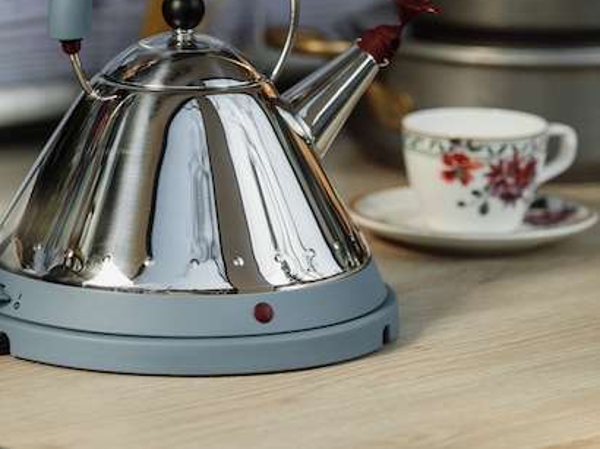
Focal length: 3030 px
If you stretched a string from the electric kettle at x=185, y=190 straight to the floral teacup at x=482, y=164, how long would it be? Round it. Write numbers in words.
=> Twenty-nine centimetres.
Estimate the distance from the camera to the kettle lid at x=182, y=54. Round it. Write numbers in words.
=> One hundred sixty-two centimetres.
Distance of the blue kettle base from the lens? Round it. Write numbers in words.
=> One hundred fifty-six centimetres.
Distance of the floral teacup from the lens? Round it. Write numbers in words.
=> One hundred eighty centimetres.
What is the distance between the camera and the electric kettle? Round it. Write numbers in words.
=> One hundred fifty-eight centimetres.
